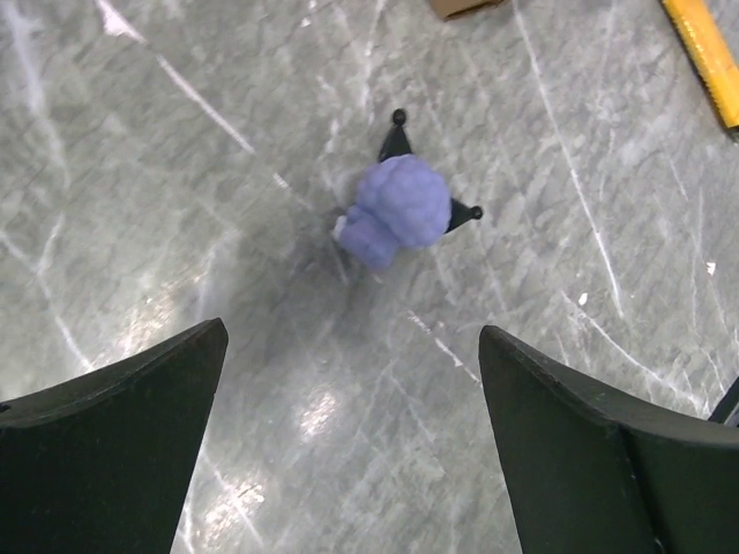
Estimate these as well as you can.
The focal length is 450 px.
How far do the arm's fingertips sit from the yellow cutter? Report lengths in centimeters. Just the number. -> 31.5
